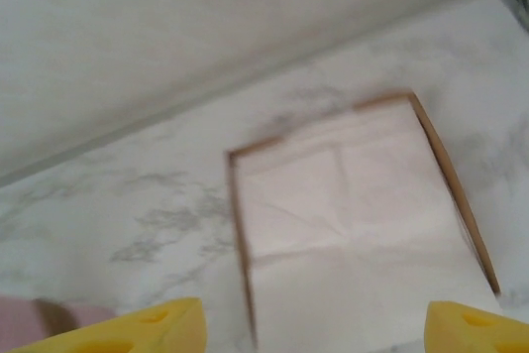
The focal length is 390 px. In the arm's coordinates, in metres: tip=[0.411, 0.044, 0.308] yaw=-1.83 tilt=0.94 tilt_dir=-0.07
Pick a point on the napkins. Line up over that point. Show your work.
Napkins: at (353, 235)
Spot straight below the gripper: (392, 348)
Error right in the image ≈ -0.029 m
Error up in the image ≈ 0.096 m
Image right, in the arm's axes = (cos(yaw), sin(yaw)) = (cos(-1.83), sin(-1.83)) = (-0.256, -0.967)
Image up, in the arm's axes = (-sin(yaw), cos(yaw)) = (0.967, -0.256)
Move = error right · image right + error up · image up = -0.029 · (-0.256, -0.967) + 0.096 · (0.967, -0.256) = (0.100, 0.003) m
Target = tip + move = (0.411, 0.044) + (0.100, 0.003) = (0.511, 0.047) m
Distance to move = √(0.100² + 0.003²) = 0.100 m
Lined up before moving (within 0.02 m)? 0.100 ≥ 0.02, so no
